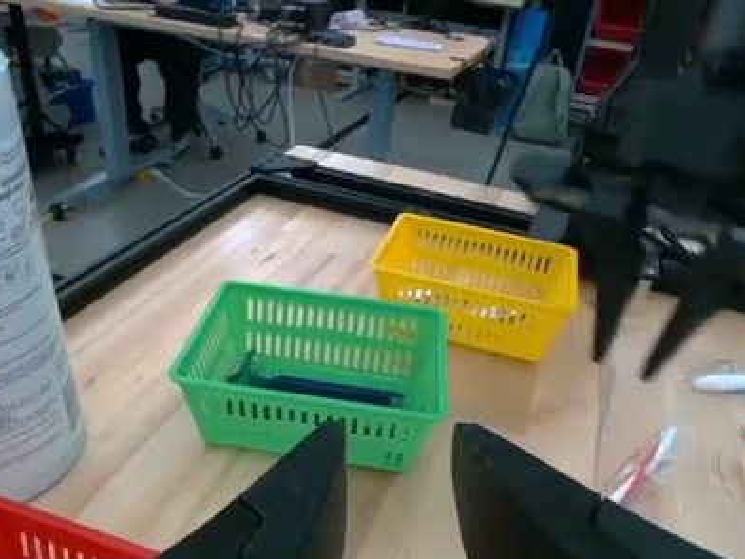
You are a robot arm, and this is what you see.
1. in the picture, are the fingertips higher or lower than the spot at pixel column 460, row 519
In the picture, the fingertips appear higher than the spot at pixel column 460, row 519.
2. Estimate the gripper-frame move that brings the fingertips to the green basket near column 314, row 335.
It's 0.034 metres left, 0.081 metres down and 0.305 metres forward in the gripper's frame.
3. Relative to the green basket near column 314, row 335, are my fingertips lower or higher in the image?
In the image, the fingertips appear lower than the green basket near column 314, row 335.
